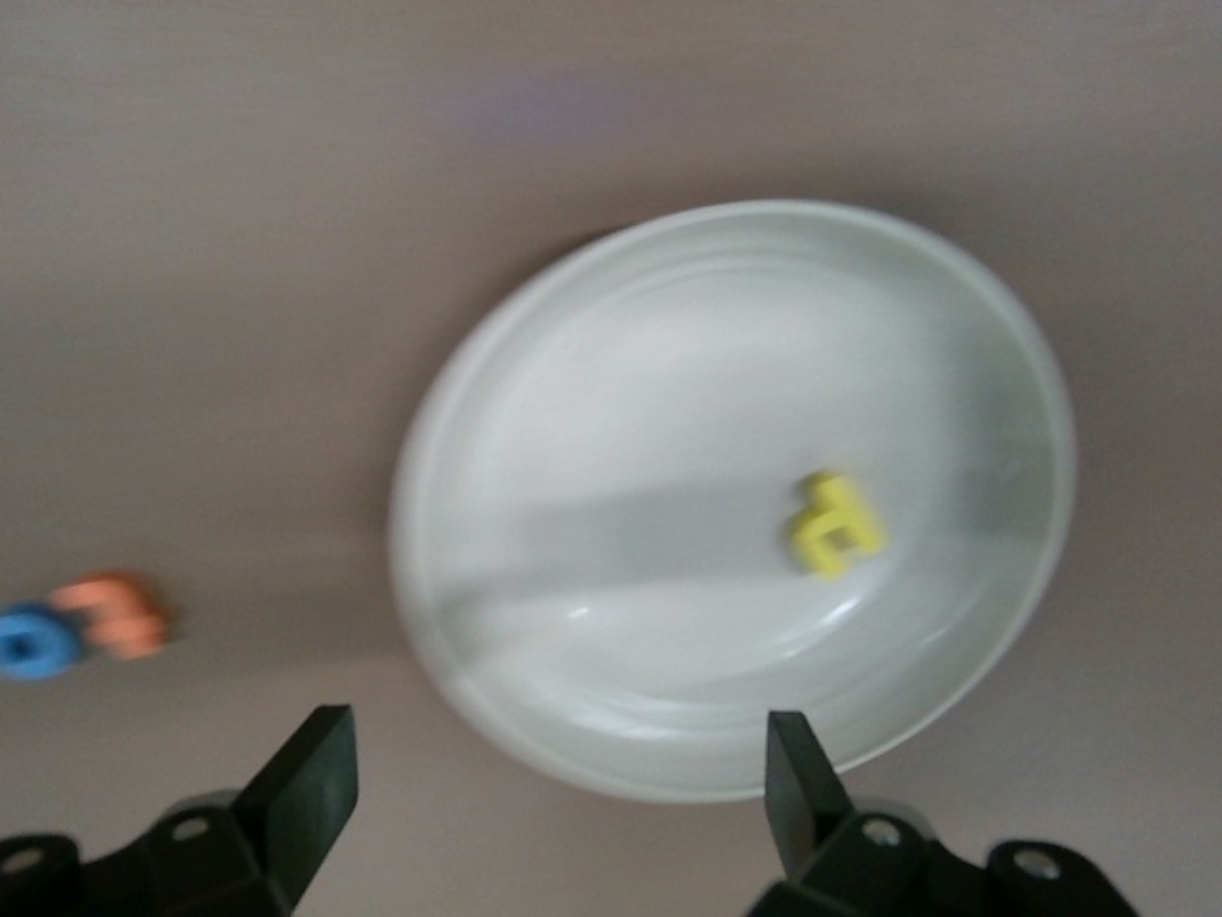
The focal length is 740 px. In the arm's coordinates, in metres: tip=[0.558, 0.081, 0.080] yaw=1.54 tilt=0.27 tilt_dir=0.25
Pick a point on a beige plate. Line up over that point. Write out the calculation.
Beige plate: at (573, 574)
Going straight down, the gripper lands at: (560, 556)
Offset right in the picture ≈ 0.004 m
Offset up in the picture ≈ -0.007 m
Picture right, in the arm's axes = (cos(yaw), sin(yaw)) = (cos(1.54), sin(1.54)) = (0.031, 1.000)
Picture up, in the arm's axes = (-sin(yaw), cos(yaw)) = (-1.000, 0.031)
Move = offset right · picture right + offset up · picture up = 0.004 · (0.031, 1.000) + (-0.007) · (-1.000, 0.031) = (0.007, 0.004) m
Goal = tip + move = (0.558, 0.081) + (0.007, 0.004) = (0.565, 0.085) m
Distance to move = √(0.007² + 0.004²) = 0.008 m
Already lined up (within 0.02 m)? 0.008 < 0.02, so yes
